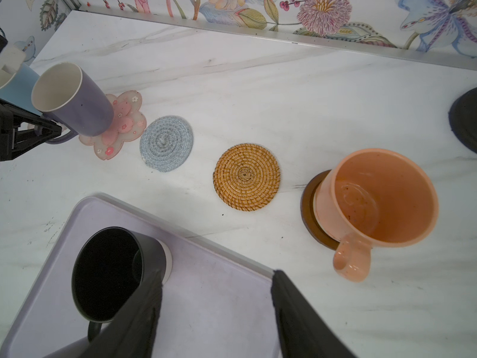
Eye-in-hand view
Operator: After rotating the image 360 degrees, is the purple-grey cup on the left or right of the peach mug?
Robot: left
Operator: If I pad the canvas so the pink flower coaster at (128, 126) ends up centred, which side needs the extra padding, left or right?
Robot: left
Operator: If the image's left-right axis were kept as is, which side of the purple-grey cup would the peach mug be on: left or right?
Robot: right
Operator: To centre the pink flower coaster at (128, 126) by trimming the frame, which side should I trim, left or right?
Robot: right
